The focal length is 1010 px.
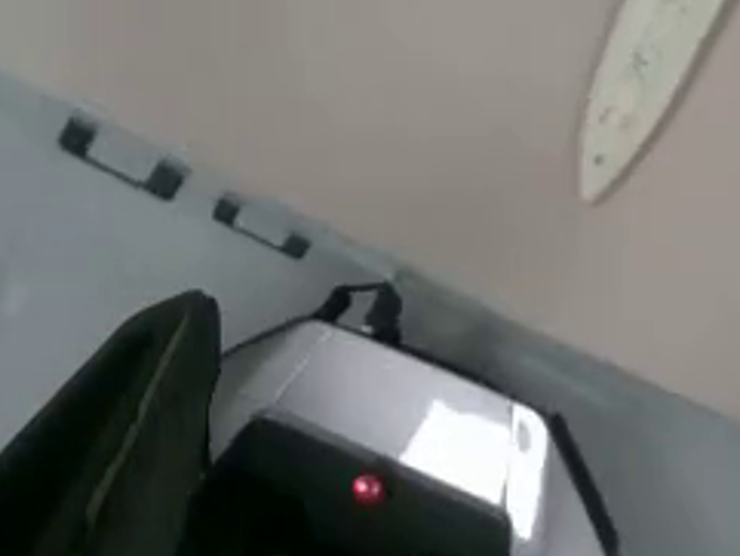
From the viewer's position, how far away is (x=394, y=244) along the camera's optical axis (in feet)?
1.009

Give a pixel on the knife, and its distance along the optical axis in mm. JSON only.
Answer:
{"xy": [677, 13], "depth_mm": 266}

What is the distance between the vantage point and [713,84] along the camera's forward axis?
0.859 ft

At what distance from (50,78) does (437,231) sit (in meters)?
0.145

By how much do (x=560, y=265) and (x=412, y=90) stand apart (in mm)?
66

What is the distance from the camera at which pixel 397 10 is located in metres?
0.296

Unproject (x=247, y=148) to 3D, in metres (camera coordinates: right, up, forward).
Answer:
(-0.037, 0.039, 0.325)

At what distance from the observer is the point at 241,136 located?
1.069ft

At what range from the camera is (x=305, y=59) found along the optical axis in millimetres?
311

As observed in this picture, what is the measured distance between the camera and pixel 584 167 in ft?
0.907

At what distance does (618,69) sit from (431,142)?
5.8 centimetres

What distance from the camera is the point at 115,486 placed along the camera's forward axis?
0.309 ft

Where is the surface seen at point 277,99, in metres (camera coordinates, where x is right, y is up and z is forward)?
(-0.026, 0.053, 0.317)

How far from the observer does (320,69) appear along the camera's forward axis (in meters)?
0.309

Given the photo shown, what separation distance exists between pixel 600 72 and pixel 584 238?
45mm
